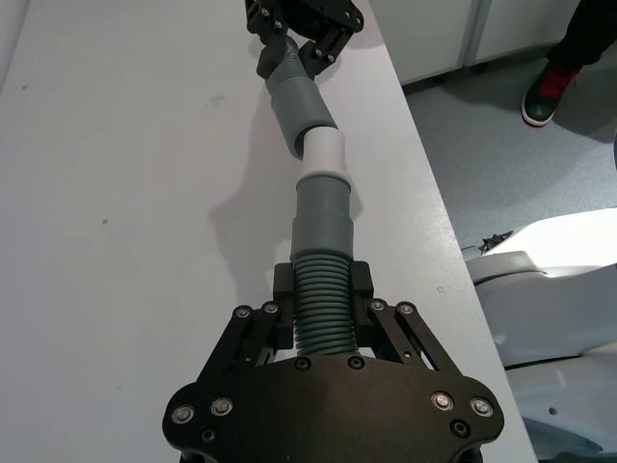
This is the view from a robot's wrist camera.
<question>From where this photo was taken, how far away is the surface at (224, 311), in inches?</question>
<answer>11.9</answer>
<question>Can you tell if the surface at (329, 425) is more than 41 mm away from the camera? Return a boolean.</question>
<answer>True</answer>
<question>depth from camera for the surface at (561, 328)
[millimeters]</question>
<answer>402</answer>
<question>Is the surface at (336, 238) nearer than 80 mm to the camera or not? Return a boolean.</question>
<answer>False</answer>
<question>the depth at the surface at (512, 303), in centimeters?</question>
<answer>43.7</answer>
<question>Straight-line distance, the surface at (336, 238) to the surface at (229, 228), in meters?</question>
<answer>0.183</answer>
